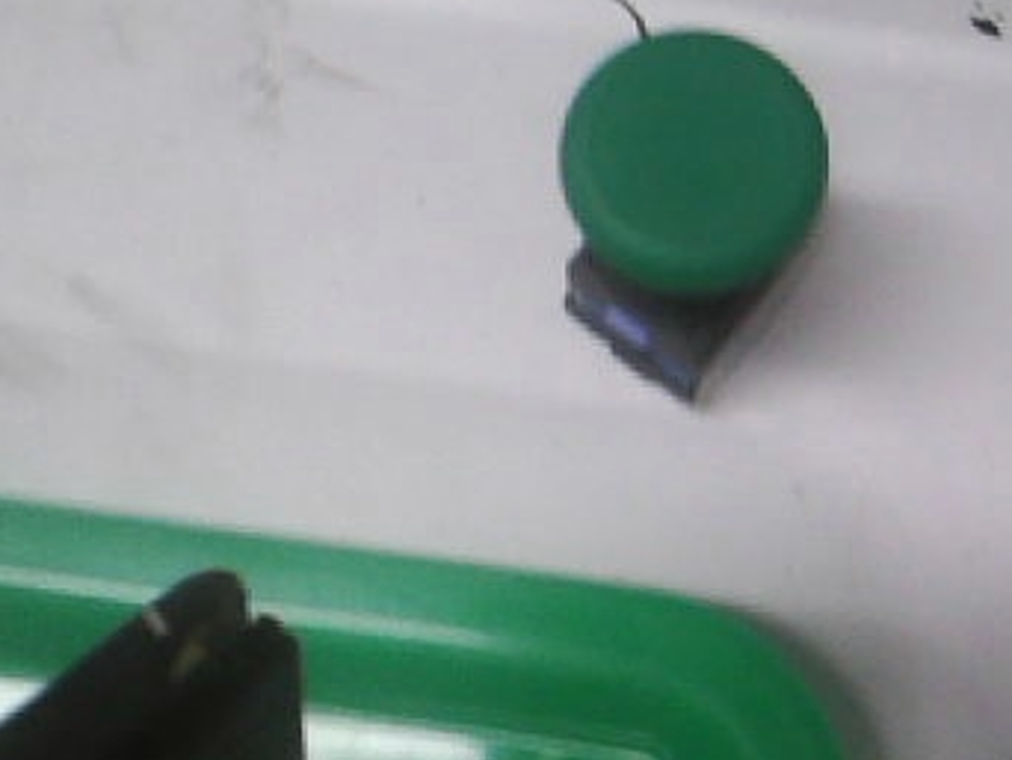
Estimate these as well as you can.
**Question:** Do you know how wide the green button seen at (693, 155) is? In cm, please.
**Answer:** Somewhere near 3.7 centimetres.

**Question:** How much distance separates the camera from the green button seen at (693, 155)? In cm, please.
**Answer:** I'd estimate 20.4 centimetres.

